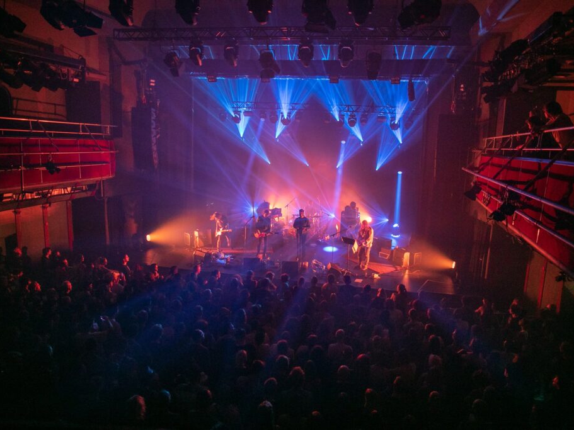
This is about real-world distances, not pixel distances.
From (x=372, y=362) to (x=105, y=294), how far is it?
183 inches

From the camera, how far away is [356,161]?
61.3ft

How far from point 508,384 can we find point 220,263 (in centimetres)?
899

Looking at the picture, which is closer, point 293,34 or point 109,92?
point 293,34

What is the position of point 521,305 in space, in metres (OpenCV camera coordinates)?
(6.13, 2.36, 8.99)

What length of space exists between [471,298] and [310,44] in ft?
23.4

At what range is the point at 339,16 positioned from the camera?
12032 millimetres

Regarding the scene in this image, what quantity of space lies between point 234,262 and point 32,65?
25.0ft

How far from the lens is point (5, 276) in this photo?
6.96 m

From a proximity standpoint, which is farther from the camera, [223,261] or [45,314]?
[223,261]

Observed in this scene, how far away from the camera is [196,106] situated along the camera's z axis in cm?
1635

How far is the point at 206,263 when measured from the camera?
11705 mm

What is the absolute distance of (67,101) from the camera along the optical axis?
11.9 metres

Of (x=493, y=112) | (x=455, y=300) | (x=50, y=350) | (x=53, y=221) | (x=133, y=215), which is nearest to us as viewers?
(x=50, y=350)

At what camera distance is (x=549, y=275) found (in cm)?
768

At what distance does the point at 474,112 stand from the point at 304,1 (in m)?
7.05

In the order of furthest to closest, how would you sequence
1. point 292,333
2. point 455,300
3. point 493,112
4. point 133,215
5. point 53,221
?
point 133,215
point 53,221
point 493,112
point 455,300
point 292,333

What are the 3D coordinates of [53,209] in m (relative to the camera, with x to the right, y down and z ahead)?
(-7.35, -0.18, 11.40)

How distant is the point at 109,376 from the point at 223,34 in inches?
358

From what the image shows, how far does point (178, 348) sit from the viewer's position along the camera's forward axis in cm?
465

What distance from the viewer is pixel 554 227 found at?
3.80m

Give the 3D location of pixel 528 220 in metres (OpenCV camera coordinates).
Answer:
(3.10, 0.06, 4.41)

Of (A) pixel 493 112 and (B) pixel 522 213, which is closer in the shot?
(B) pixel 522 213
